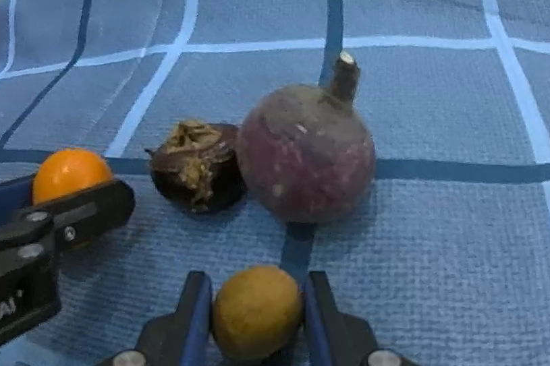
To centre the blue checked cloth near (544, 229) in the photo, should the camera be panned right or left?
Answer:
right
Would pulling the orange near (68, 171) toward the small brownish-yellow fruit near (259, 302) mean dragging it to the right in the image?
Answer:
yes
Suppose a calibration error shifted a marker from the orange near (68, 171) to the small brownish-yellow fruit near (259, 302). In which direction is the shift, left or right?
Answer:
right
